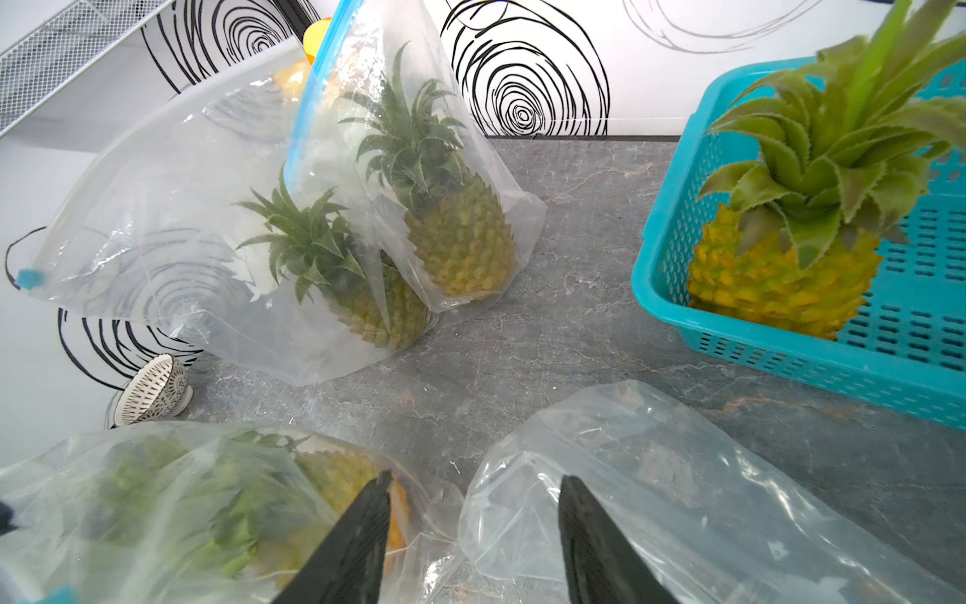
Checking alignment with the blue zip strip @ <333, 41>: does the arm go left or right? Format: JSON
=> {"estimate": "left"}
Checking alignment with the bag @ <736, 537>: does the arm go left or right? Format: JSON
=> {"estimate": "right"}
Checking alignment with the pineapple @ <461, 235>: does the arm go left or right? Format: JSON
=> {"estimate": "left"}
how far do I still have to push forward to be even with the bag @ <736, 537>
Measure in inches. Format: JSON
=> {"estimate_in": 3.1}
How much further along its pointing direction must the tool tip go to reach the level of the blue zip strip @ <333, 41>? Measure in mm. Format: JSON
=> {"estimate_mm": 226}
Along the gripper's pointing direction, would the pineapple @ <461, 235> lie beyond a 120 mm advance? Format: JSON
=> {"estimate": true}
